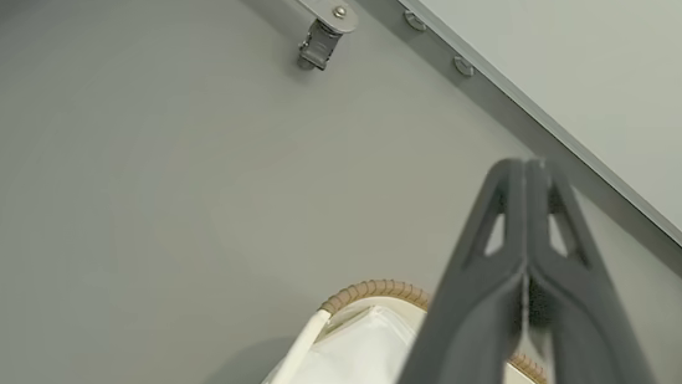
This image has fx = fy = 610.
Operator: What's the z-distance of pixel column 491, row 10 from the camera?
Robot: 71.5 centimeters
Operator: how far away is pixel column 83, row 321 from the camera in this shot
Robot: 51.3 centimeters
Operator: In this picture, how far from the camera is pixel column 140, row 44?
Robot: 64.5 centimeters
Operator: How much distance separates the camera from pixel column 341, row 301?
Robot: 43.2 centimeters
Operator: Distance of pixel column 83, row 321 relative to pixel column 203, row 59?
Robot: 28.3 centimeters
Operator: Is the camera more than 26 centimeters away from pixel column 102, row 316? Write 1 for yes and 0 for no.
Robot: 1
